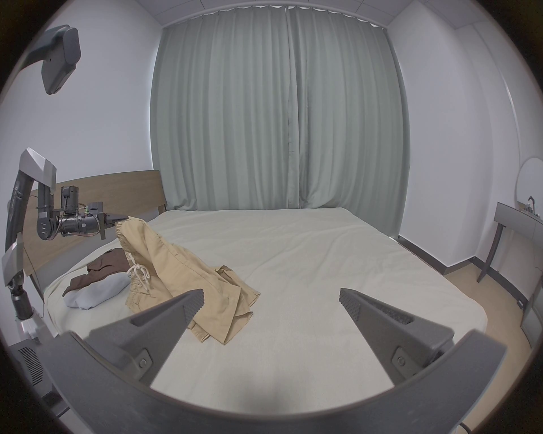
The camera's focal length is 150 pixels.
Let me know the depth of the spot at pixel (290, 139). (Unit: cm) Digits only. 125.9
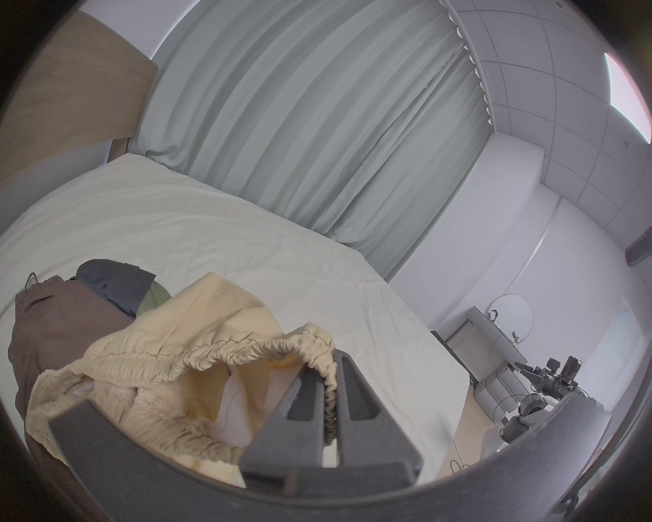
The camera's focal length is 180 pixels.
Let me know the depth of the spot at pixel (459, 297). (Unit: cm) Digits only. 182.6
